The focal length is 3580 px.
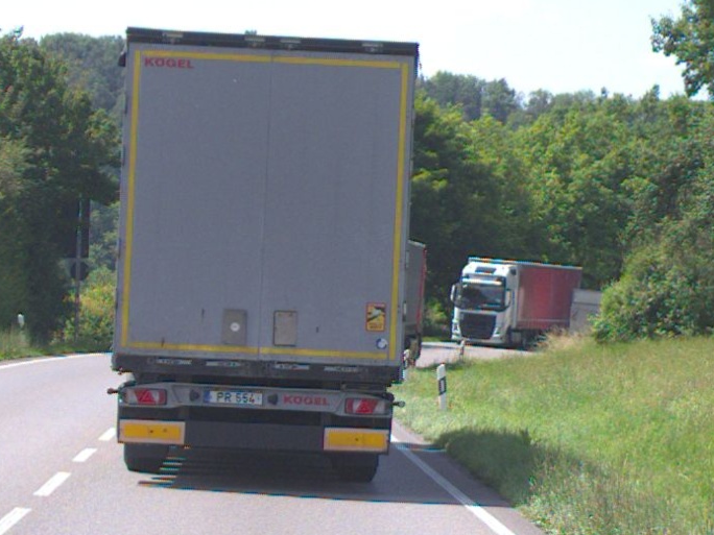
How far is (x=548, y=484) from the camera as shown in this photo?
30765 millimetres

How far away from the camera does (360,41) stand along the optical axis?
100 feet

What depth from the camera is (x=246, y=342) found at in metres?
30.6

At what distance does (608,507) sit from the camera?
26355 mm

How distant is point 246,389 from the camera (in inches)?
1212
